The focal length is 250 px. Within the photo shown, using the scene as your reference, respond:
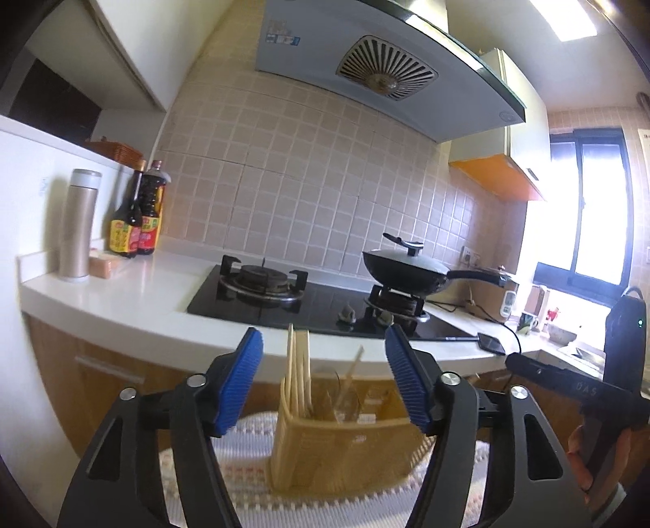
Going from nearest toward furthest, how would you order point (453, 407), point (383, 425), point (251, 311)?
point (453, 407) → point (383, 425) → point (251, 311)

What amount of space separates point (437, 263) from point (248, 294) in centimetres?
53.7

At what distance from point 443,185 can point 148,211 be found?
3.980ft

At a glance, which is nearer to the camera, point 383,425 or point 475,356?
point 383,425

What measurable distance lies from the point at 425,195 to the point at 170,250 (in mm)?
1082

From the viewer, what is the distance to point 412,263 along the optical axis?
0.64 meters

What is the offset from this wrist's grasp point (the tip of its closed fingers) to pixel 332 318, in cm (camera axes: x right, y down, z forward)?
(1.7, 7.1, 40.4)

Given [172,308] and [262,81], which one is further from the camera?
[262,81]

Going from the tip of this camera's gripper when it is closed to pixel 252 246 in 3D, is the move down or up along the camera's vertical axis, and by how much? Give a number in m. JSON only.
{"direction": "up", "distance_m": 0.116}

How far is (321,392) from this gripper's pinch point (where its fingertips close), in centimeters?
14.4

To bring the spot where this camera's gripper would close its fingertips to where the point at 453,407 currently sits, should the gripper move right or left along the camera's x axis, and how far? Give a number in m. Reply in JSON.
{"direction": "right", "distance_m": 0.040}

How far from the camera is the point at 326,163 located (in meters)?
0.89

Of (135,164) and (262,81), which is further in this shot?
(262,81)

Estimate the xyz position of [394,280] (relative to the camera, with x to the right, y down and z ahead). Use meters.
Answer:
(0.195, 0.031, 0.680)

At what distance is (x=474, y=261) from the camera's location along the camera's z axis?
119.1cm

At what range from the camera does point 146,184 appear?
571 millimetres

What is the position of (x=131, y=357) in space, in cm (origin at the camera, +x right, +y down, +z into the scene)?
(-28.2, 12.8, 26.5)

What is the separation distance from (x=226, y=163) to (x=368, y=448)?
0.89 m

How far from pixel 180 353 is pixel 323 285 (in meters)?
0.60

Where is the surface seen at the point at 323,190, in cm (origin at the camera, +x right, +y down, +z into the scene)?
(-0.6, -29.6, 90.4)

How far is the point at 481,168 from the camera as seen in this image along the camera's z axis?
949mm

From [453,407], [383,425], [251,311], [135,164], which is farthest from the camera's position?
[135,164]

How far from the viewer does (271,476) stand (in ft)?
0.70

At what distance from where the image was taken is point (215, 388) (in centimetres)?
7.2

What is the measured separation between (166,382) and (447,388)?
0.38m

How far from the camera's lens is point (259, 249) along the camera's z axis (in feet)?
2.88

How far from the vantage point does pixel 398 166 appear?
976 mm
